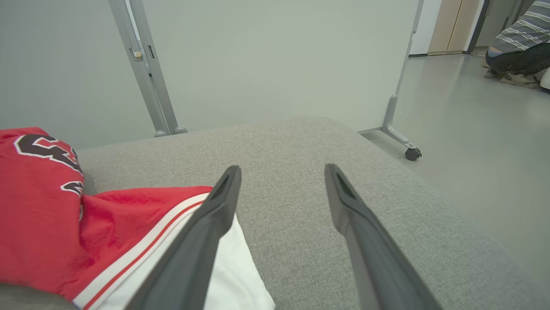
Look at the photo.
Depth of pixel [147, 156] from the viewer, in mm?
About 343 millimetres from the camera.
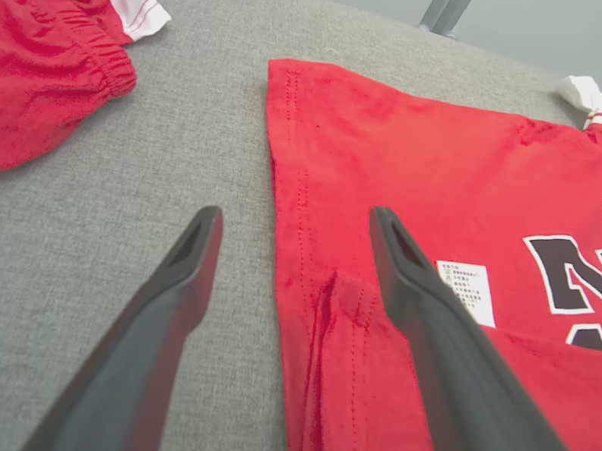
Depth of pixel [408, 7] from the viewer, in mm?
About 648 millimetres from the camera.
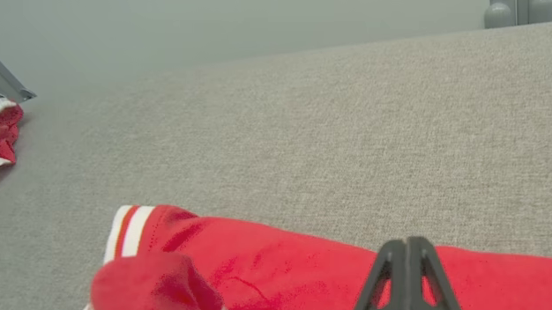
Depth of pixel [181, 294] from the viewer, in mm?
About 154 millimetres from the camera.
